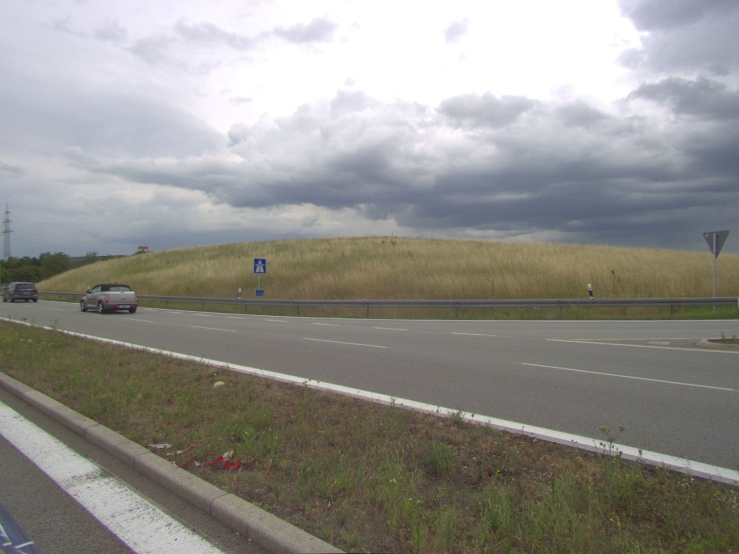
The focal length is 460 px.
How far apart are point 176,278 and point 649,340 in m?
39.0

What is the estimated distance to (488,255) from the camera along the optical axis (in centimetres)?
3728

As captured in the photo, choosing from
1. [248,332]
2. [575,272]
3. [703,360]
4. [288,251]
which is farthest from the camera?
[288,251]

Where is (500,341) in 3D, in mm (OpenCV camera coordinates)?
(3229, 1547, 11510)

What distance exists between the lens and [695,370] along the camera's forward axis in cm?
764

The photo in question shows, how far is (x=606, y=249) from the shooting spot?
3858cm

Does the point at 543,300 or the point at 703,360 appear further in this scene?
the point at 543,300

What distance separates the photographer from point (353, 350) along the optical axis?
10012 mm

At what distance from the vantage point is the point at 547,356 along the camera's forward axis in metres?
9.05

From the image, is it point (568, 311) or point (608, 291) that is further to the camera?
point (608, 291)

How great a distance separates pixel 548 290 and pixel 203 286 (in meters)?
26.2

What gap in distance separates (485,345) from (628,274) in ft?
58.7

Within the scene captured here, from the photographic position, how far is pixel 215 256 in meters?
53.6

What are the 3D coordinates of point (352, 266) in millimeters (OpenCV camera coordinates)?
(-1428, -838, 38159)

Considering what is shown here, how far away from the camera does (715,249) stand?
18544 millimetres

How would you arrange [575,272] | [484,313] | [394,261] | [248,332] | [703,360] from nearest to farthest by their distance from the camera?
[703,360] < [248,332] < [484,313] < [575,272] < [394,261]

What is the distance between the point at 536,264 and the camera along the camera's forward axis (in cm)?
3156

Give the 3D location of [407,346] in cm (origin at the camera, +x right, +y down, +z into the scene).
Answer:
(86, 153, 1058)

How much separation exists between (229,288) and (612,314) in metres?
25.8

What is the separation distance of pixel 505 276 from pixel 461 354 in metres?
20.8

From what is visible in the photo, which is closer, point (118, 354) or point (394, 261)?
point (118, 354)

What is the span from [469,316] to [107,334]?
48.5 feet

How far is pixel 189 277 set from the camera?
139ft
